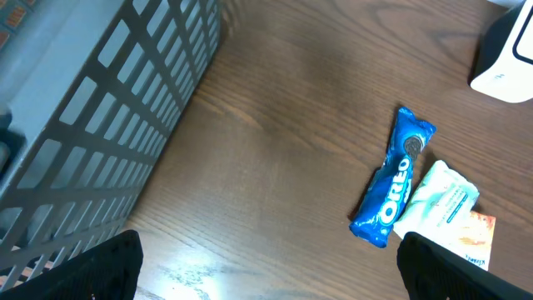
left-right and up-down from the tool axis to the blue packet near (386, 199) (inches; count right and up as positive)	(5.9, -5.3)
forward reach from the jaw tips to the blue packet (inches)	8.3
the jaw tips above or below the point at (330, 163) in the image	below
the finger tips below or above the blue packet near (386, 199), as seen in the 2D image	below
